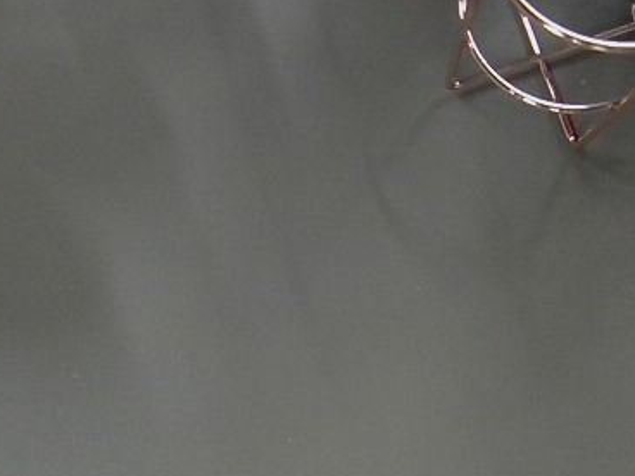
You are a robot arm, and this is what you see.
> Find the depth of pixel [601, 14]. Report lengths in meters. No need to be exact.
0.36 m
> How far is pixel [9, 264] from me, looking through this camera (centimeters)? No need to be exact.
35 cm
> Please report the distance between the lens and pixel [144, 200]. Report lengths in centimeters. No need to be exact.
35 cm
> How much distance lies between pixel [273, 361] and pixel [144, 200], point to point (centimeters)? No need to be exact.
9 cm
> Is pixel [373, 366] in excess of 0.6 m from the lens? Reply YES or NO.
NO
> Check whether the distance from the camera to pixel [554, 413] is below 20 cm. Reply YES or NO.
NO
